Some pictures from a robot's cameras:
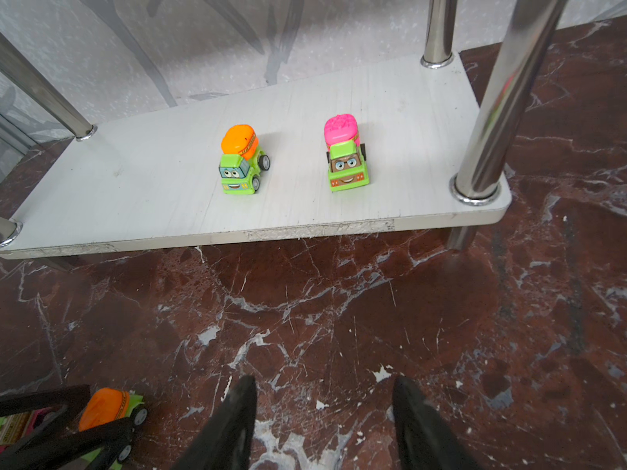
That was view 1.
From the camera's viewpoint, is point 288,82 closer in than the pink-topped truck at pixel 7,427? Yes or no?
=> no
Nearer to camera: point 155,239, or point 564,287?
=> point 564,287
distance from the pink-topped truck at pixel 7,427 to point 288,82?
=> 0.392 m
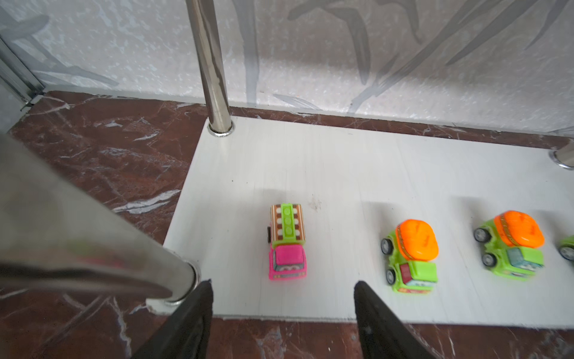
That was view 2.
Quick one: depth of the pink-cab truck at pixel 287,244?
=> 0.147 m
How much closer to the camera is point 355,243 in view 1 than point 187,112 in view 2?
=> 0.086 m
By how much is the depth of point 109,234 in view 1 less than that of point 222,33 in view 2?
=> 0.053 m
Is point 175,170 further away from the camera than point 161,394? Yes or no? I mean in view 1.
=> yes
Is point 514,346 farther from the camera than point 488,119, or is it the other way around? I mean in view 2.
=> point 488,119
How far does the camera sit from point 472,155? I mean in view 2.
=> 0.263 m
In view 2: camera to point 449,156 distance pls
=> 0.257 m
